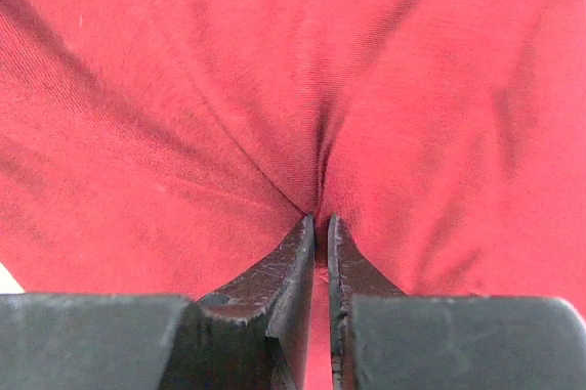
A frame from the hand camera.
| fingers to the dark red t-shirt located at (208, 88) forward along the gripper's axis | 31 millimetres |
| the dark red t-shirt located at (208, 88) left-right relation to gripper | left |
